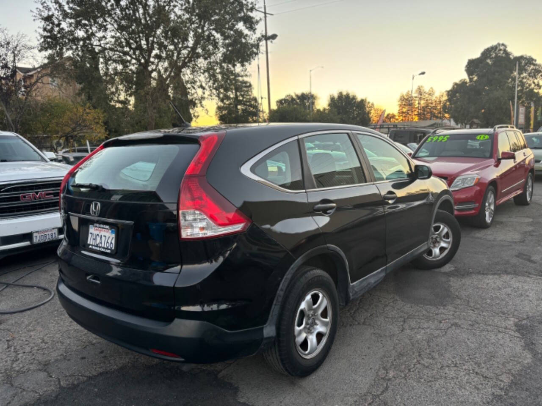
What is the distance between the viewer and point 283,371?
258cm

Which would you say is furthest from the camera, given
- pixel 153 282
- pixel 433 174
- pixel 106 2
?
pixel 106 2

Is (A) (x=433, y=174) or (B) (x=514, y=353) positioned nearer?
(B) (x=514, y=353)

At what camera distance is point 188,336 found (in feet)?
7.10

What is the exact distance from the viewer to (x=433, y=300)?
3.98 m

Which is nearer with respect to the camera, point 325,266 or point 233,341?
point 233,341

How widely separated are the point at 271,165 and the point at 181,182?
62 cm

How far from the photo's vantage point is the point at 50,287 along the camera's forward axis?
452 cm

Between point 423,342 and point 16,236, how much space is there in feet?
14.8

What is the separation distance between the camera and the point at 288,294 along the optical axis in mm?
2498

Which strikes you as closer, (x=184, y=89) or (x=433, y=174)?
(x=433, y=174)

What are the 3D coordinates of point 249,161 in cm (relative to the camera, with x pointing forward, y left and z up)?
(246, 13, 26)

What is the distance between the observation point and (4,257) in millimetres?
4980

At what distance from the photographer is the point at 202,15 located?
22.9 m

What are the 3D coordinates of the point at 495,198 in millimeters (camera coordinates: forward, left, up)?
(7098, -3992, 87)

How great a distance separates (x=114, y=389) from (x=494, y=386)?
2.51 metres

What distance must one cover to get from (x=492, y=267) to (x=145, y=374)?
4230mm

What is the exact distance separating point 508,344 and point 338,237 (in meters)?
1.63

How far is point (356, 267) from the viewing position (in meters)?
3.13

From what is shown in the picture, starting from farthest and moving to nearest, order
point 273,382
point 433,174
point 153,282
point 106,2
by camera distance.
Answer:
point 106,2
point 433,174
point 273,382
point 153,282

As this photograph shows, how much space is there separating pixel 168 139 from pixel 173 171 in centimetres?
38

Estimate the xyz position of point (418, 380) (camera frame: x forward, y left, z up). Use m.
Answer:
(2.69, -0.99, -1.20)

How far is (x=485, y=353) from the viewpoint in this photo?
2.99 meters
